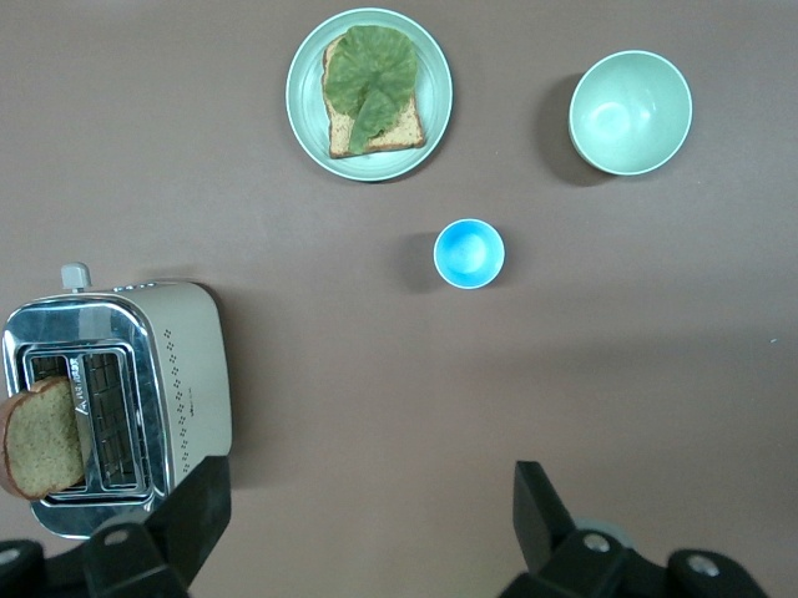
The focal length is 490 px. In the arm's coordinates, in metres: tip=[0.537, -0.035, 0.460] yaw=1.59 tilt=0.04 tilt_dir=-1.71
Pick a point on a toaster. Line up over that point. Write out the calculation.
Toaster: at (137, 348)
Spot straight below the gripper: (409, 322)
Error right in the image ≈ -0.257 m
Error up in the image ≈ 0.002 m
Image right, in the arm's axes = (cos(yaw), sin(yaw)) = (cos(1.59), sin(1.59)) = (-0.019, 1.000)
Image up, in the arm's axes = (-sin(yaw), cos(yaw)) = (-1.000, -0.019)
Move = error right × image right + error up × image up = -0.257 × (-0.019, 1.000) + 0.002 × (-1.000, -0.019) = (0.003, -0.257) m
Target = tip + move = (0.537, -0.035) + (0.003, -0.257) = (0.540, -0.292) m
Length of the move = √(0.003² + (-0.257)²) = 0.257 m
Lined up before the move (within 0.02 m)? 0.257 ≥ 0.02, so no
